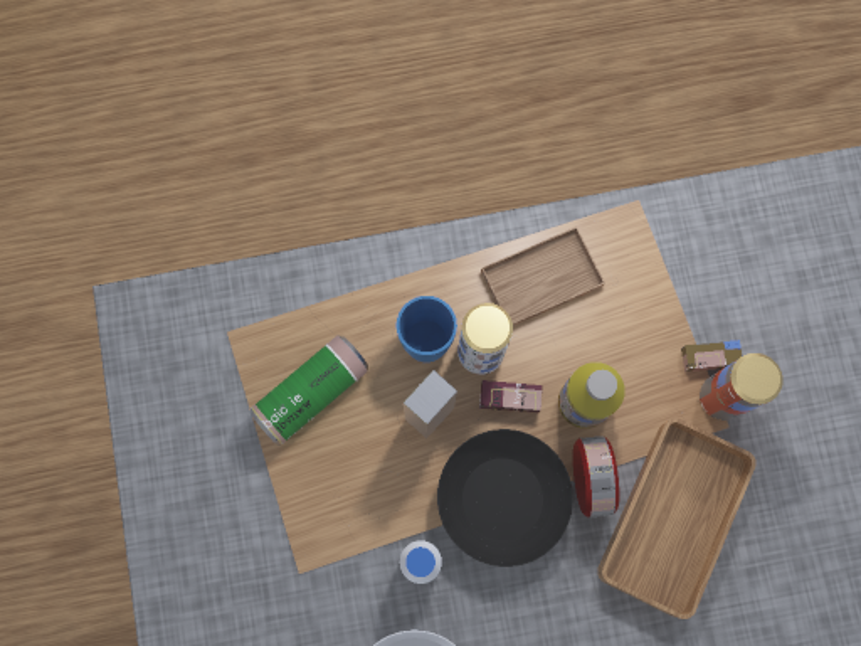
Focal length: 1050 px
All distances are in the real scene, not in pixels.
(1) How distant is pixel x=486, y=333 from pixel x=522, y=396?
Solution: around 12.7 cm
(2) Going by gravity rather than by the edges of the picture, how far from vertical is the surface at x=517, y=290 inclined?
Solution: around 90 degrees
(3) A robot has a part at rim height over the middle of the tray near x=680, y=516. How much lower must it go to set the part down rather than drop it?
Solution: around 2.8 cm
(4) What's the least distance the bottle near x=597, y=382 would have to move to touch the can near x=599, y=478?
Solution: around 1.5 cm
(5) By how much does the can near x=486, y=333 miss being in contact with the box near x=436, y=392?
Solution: around 4.3 cm
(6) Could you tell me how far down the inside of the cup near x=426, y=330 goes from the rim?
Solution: around 7.7 cm
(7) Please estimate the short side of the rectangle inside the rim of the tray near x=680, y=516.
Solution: around 9.8 cm
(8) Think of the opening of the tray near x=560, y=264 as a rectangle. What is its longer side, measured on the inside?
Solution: around 11.9 cm
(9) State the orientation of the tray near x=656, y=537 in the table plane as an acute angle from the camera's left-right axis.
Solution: around 64 degrees
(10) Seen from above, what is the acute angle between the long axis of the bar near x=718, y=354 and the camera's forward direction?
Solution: around 83 degrees
